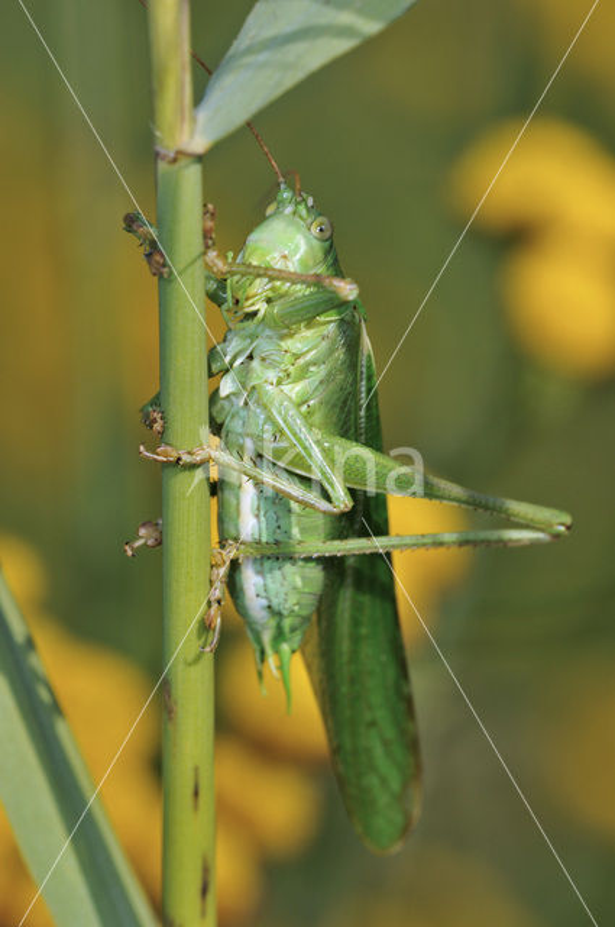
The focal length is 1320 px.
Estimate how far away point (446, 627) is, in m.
0.128
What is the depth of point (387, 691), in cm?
10.1
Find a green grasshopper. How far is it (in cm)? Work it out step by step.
Location: (319, 496)
Edges: (278, 171), (394, 843)
Apparent span = sqrt((394 - 278)**2 + (843 - 171)**2) = 682 px
True span ~ 4.8 cm
Distance from the camera = focal length * true span / apparent span = 1320 * 4.8 / 682 = 9.3 cm
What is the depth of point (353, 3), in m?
0.057
